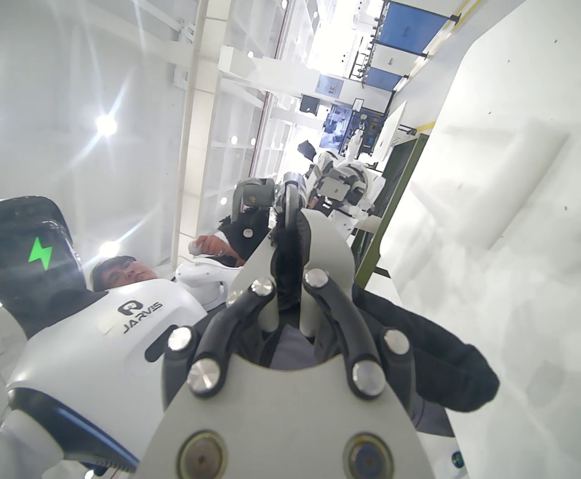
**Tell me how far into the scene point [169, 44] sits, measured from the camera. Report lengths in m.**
3.211m

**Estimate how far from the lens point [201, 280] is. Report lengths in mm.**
551mm

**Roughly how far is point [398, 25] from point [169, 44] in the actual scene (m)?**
3.594m

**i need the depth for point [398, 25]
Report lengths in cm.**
311.4cm

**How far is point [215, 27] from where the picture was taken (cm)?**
343.7cm

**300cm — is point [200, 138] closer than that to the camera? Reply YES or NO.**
NO

